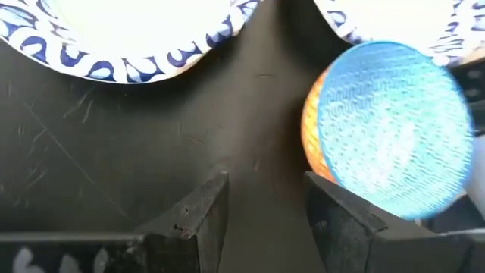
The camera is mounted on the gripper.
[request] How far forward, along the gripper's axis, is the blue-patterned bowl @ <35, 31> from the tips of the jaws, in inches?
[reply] 2
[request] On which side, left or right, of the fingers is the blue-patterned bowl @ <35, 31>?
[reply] left
